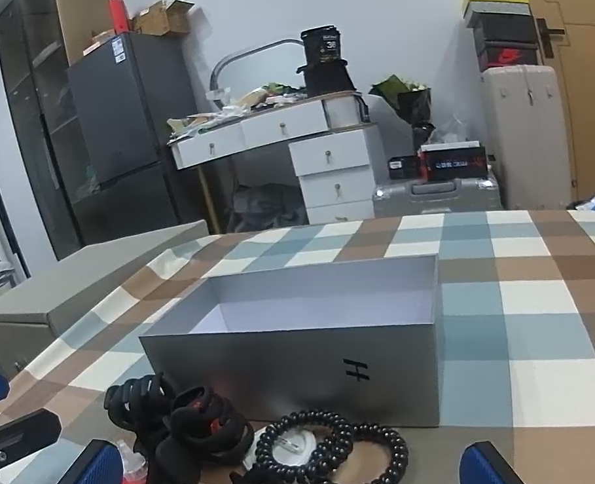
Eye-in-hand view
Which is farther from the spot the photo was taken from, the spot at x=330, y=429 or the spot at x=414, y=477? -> the spot at x=330, y=429
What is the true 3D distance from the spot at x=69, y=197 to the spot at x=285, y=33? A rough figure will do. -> 171 cm
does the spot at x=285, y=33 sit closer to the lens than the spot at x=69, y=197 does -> yes
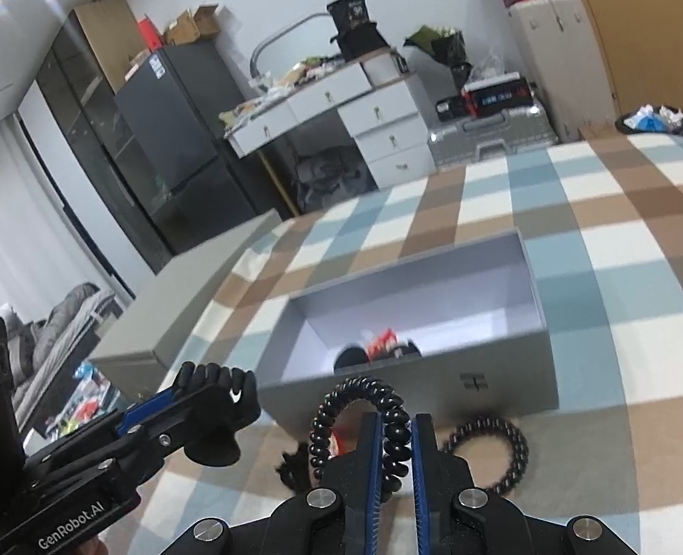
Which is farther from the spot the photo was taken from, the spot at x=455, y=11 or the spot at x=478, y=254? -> the spot at x=455, y=11
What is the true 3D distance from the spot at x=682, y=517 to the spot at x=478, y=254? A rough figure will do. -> 20 cm
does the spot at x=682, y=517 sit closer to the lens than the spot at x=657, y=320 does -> yes
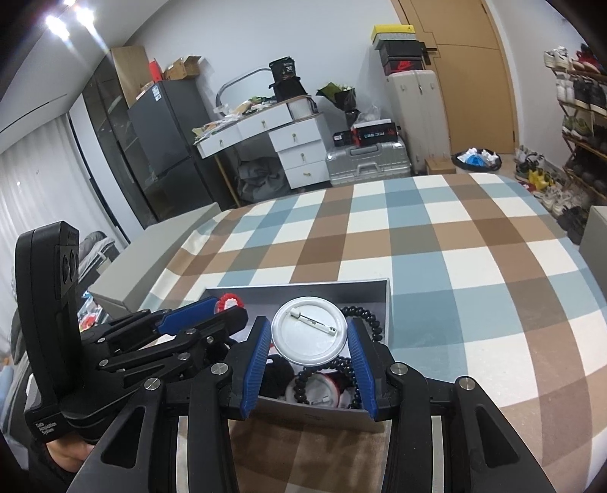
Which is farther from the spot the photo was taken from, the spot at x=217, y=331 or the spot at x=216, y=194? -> the spot at x=216, y=194
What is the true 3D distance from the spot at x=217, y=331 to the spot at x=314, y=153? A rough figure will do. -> 154 cm
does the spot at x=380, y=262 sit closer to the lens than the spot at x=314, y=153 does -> yes
